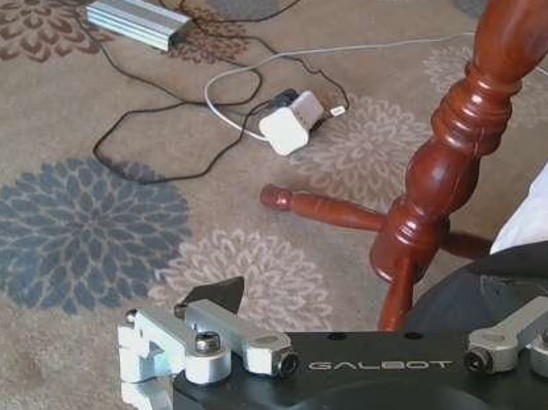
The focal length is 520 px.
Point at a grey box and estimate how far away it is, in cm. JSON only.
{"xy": [143, 21], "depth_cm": 143.3}
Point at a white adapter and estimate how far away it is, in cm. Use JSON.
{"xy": [288, 124], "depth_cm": 119.4}
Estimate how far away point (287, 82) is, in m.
1.466
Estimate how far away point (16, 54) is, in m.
1.291
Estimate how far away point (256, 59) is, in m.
1.512
